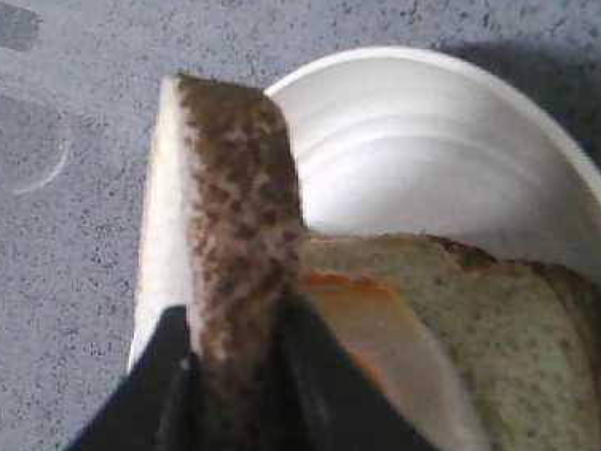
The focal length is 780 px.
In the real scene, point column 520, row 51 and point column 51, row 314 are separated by 28.3 centimetres, point to point.
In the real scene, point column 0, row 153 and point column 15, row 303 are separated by 12.6 centimetres, point to point.
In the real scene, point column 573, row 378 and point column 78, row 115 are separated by 31.8 centimetres, point to point.
